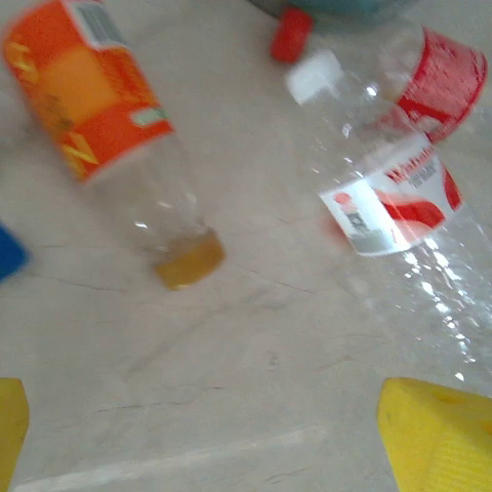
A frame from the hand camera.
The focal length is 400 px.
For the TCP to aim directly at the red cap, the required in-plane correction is 0.06 m to the right and 0.09 m up.
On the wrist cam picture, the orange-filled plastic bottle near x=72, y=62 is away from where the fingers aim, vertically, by 0.07 m up.
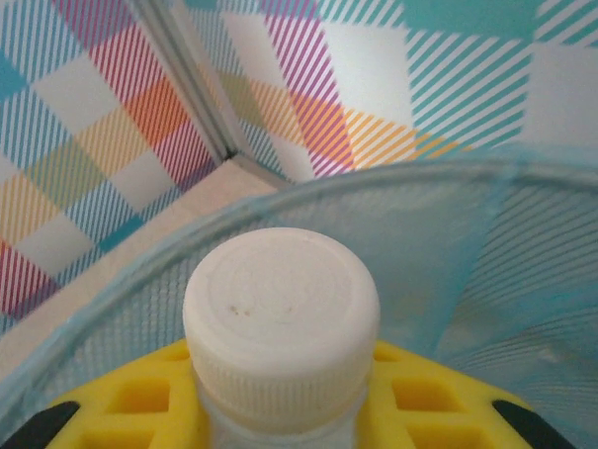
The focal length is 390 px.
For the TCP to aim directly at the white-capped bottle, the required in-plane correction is 0.00 m to the left and 0.03 m up.
